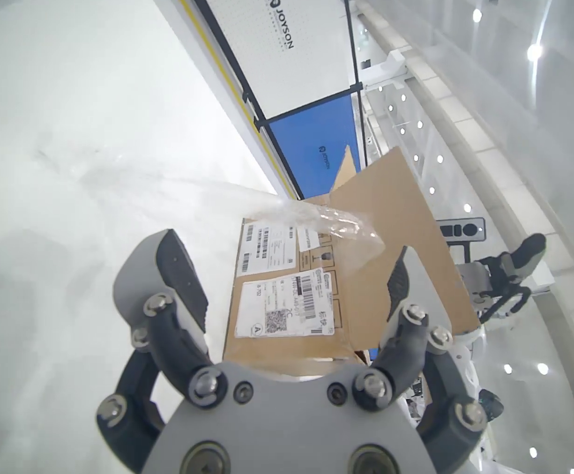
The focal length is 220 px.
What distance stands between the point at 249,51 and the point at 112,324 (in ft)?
8.009

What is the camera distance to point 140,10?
246 millimetres

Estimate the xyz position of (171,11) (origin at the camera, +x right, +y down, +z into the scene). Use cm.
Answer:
(-77.6, -149.5, 136.2)

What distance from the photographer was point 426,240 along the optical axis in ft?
0.694

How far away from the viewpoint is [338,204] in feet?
1.053

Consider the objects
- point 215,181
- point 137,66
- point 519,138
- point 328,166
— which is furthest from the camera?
point 519,138

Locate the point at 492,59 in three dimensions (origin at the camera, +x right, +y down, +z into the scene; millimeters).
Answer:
(3922, -3389, 3713)

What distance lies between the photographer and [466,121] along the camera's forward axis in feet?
15.227

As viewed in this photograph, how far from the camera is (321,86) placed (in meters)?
2.178

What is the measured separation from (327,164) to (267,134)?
91.6cm

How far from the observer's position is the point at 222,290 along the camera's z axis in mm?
308

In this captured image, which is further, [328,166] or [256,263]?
[328,166]

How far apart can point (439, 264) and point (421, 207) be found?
2.41 inches

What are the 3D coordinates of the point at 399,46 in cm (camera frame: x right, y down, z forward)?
(295.7, -503.5, 549.7)

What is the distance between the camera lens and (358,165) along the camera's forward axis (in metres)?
3.055

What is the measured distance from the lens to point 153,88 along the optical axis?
25.4 centimetres

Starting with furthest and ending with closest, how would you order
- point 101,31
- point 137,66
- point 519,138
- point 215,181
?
point 519,138
point 215,181
point 137,66
point 101,31

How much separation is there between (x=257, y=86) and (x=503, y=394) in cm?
712.5

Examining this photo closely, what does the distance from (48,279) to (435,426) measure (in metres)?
0.213

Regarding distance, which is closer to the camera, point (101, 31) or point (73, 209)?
point (73, 209)

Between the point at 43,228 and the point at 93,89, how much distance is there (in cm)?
13.3

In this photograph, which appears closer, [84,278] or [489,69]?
[84,278]

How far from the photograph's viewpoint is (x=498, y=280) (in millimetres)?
219
